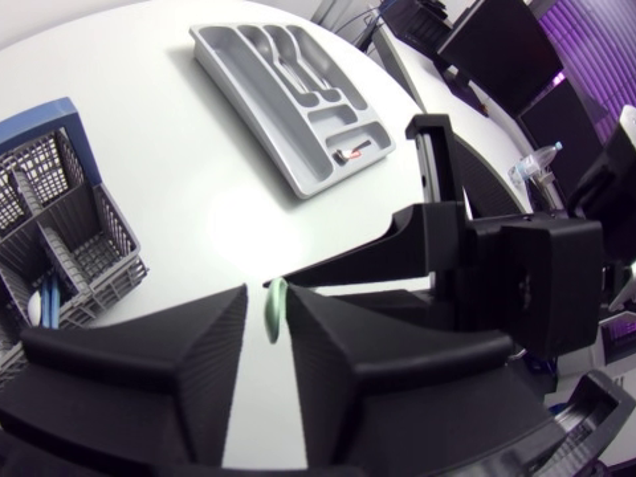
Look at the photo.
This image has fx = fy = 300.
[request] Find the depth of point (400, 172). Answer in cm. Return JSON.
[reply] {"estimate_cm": 60.1}
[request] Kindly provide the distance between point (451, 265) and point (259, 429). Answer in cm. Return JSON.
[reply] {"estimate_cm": 29.3}
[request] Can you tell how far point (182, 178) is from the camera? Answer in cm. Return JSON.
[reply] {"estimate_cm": 34.8}
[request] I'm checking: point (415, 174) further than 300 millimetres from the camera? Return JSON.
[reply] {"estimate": true}
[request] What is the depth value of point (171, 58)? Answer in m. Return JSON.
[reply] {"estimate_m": 0.406}
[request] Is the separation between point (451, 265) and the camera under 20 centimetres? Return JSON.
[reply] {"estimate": true}
